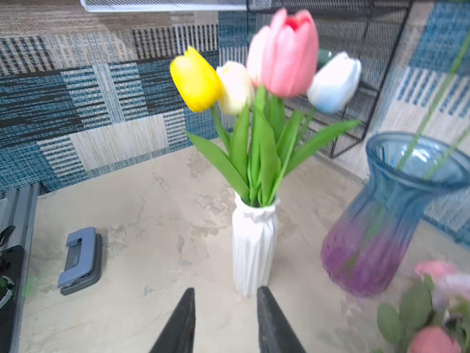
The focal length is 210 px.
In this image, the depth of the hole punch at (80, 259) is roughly fourteen inches.
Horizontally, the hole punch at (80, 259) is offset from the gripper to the left.
